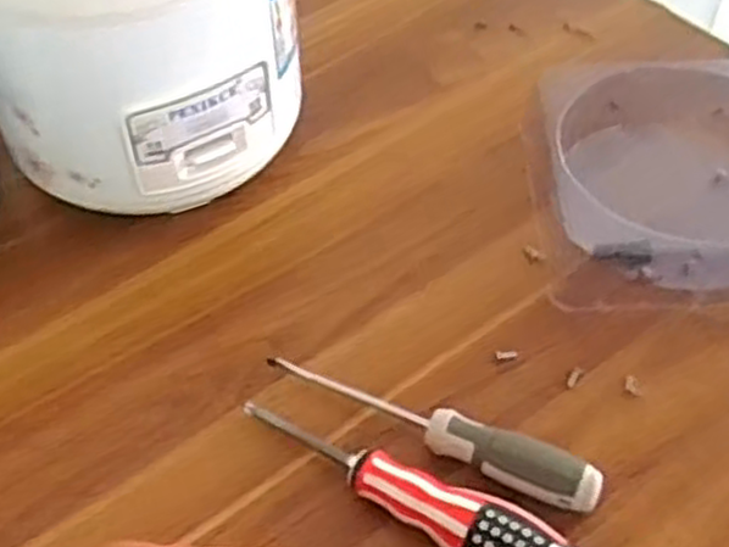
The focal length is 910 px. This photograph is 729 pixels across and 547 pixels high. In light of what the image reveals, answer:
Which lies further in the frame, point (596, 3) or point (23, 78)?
point (596, 3)

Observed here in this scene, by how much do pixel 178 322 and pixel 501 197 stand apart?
0.227 m

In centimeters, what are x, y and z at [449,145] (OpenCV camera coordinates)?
(5.9, -9.0, 64.3)

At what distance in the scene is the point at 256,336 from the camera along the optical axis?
536 millimetres

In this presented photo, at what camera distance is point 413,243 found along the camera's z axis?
0.584 meters

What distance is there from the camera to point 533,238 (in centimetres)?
58.1

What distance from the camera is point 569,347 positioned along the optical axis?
53.6 cm

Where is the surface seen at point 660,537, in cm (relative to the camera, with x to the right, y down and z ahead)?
(14.5, 13.0, 46.5)

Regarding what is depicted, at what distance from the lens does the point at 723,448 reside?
49.8 centimetres

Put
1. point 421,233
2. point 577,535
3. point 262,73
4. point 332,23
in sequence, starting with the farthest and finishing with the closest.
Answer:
point 332,23
point 421,233
point 262,73
point 577,535

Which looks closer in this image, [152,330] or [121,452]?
[121,452]

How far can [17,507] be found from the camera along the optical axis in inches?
18.53

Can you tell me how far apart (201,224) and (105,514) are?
0.666 feet

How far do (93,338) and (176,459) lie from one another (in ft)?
0.327

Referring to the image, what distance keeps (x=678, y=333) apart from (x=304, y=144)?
272 millimetres

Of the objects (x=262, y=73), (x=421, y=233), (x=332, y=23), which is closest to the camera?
(x=262, y=73)

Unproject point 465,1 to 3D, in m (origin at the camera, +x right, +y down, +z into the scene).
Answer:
(0.083, -0.226, 0.759)

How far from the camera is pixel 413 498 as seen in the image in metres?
0.446

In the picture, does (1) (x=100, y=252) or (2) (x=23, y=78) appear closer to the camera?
(2) (x=23, y=78)

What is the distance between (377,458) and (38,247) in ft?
0.883

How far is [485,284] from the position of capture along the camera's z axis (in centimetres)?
56.2

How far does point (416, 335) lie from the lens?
1.757ft

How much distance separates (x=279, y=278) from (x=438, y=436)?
0.492 ft
